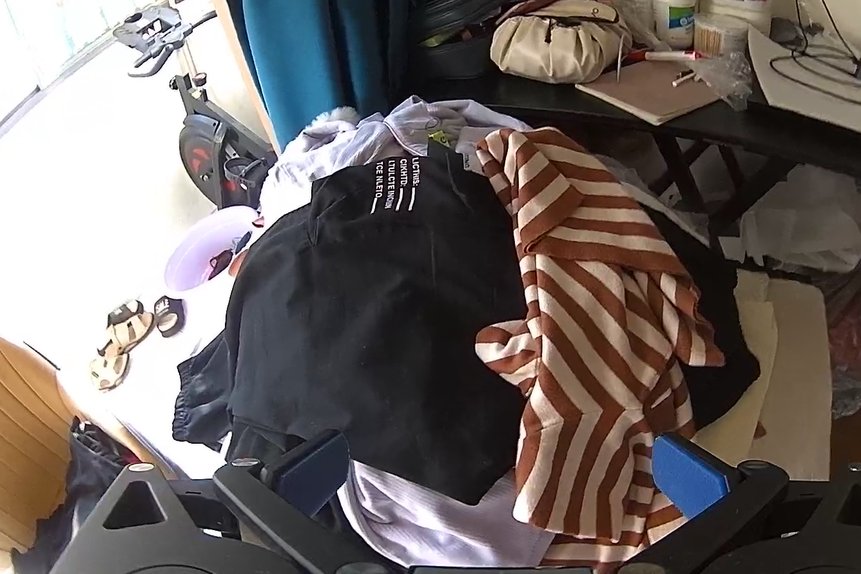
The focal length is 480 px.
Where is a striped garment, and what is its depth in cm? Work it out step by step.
Position in the image: (610, 327)
Opposite edges: (489, 366), (701, 317)
Size in pixels = √((701 − 489)² + (366 − 317)²) = 218 px
Real size ≈ 21.5 cm
Depth = focal length × real size / size in pixels = 480 × 21.5 / 218 = 47.3 cm
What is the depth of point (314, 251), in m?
0.481
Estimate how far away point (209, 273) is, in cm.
178.9
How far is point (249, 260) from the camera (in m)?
0.520
